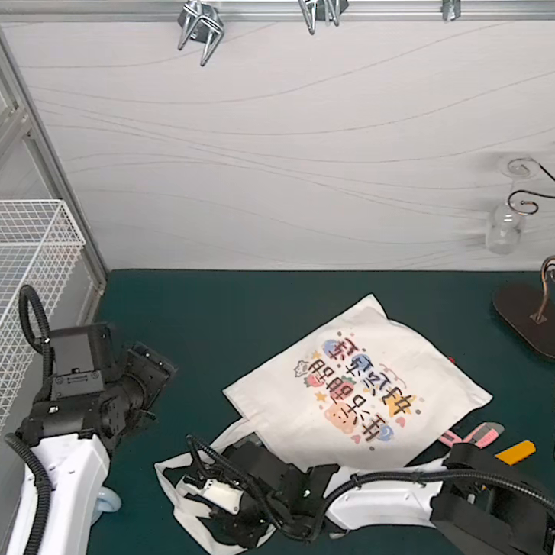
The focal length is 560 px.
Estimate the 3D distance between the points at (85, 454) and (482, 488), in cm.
39.9
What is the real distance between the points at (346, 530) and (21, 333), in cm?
45.6
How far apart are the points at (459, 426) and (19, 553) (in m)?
0.71
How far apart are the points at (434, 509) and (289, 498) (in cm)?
24.2
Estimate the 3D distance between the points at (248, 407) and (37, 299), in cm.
45.4
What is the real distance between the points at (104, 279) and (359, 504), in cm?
88.1
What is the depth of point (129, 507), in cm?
88.1
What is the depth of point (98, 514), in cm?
88.6
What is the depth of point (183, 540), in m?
0.87
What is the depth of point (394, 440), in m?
0.97
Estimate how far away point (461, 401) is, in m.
1.00
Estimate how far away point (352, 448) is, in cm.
96.5
